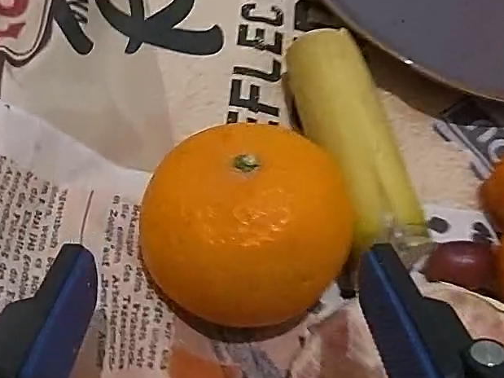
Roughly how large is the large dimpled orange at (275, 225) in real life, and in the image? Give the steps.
Physical size ≈ 6.5 cm
Opposite edges: (138, 225), (353, 225)
Size in the image = 353 - 138 = 215 px
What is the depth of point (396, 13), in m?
0.28
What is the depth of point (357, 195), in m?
0.17
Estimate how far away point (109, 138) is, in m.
0.20
